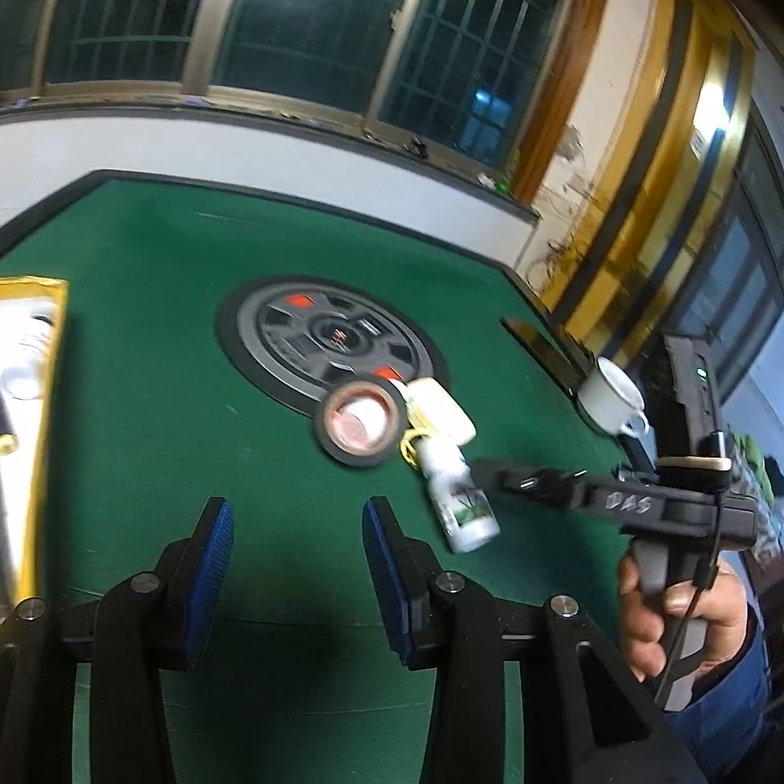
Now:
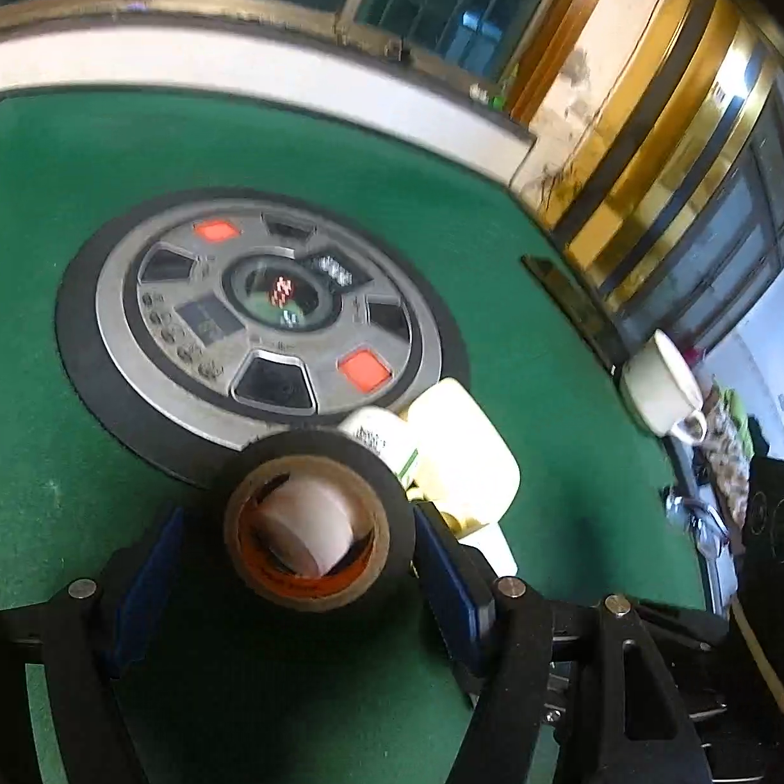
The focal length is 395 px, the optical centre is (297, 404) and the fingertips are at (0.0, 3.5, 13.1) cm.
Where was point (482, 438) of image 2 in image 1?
[450, 406]
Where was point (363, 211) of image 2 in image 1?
[388, 292]
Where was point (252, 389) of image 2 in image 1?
[329, 378]
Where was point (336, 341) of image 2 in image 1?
[370, 361]
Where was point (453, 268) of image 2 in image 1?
[448, 328]
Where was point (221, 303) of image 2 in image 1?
[309, 338]
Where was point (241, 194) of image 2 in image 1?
[311, 280]
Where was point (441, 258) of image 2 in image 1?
[439, 322]
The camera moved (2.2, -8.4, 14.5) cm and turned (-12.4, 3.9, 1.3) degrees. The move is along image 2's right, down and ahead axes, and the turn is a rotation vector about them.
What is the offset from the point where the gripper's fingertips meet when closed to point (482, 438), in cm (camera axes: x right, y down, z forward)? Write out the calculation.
In image 1: (450, 406)
Lens distortion: small
Corrected for the turn = (450, 406) rotated by (12.4, -3.9, -1.3) degrees = (422, 317)
Shift in y = 317 - 438 = -121 px
Pixels from centre = 317 - 404 = -87 px
Depth = (focal length * move down - pixels from centre * move ahead) / shift = (395 * (-8.4) - (-87) * 14.5) / (-121) = (-3318 - (-1261.5)) / (-121) = -2056.5 / (-121) = 17.0 cm
Right of the camera ~ 8.7 cm
Down from the camera ~ 1.6 cm
Offset = (right, down, depth) - fingertips = (8.7, 1.6, 17.0) - (0.0, 3.5, 13.1) = (8.7, -1.9, 3.9) cm
Between the fingers? no
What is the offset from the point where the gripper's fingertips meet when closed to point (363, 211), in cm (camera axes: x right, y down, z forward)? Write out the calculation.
In image 1: (388, 292)
Lens distortion: too large to triangulate
Depth ~ 29.6 cm
Right of the camera ~ 5.5 cm
Down from the camera ~ -16.0 cm
Offset = (right, down, depth) - fingertips = (5.5, -16.0, 29.6) - (0.0, 3.5, 13.1) = (5.5, -19.5, 16.5) cm
Between the fingers? no
